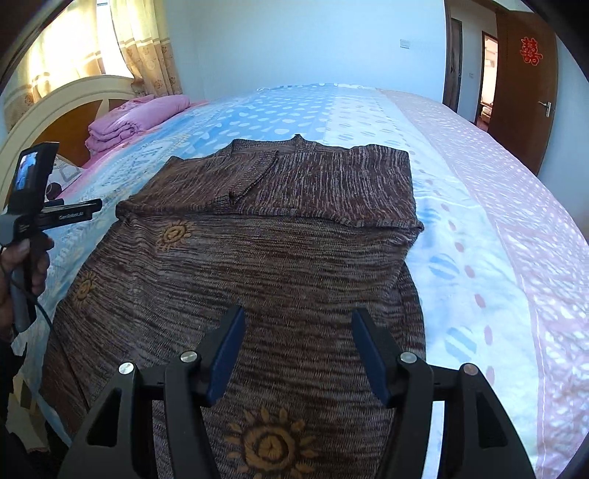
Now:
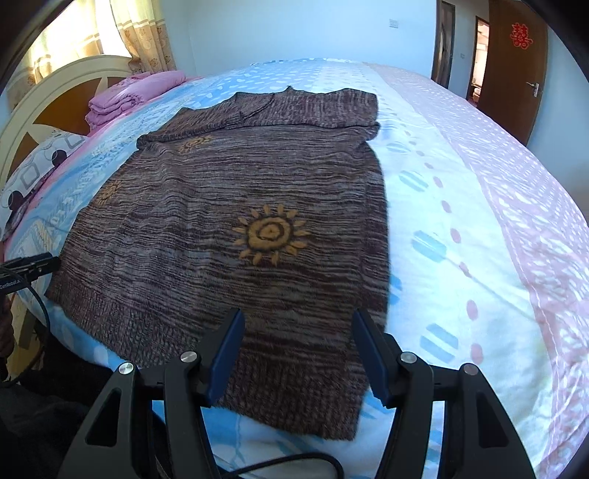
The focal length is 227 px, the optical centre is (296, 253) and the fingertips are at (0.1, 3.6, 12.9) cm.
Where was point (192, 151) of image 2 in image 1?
[169, 254]
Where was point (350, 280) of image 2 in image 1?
out of view
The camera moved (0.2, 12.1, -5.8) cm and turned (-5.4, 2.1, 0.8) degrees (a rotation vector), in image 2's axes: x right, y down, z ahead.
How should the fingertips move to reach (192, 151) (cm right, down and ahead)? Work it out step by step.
In image 1: (169, 254)
Lens distortion: too large to triangulate
Depth: about 26.0 cm
Right of the camera: about -14.1 cm
Down from the camera: about -13.8 cm
From the fingertips = (right, down, depth) - fingertips = (-14.1, -13.8, 26.0) - (0.1, 3.6, 12.9) = (-14.2, -17.4, 13.1) cm
Is that point where the fingertips would close? no
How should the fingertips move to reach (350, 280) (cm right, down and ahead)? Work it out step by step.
In image 1: out of view, so can't triangulate
Depth: about 14.4 cm
Right of the camera = (x - centre x) * depth / focal length = (350 - 296) * 14.4 / 227 = 3.4 cm
Down from the camera = (y - centre y) * depth / focal length = (280 - 253) * 14.4 / 227 = 1.7 cm
From the fingertips = (right, down, depth) - fingertips = (3.4, 1.7, 14.4) - (0.1, 3.6, 12.9) = (3.3, -1.9, 1.5) cm
Is that point where the fingertips would close? no
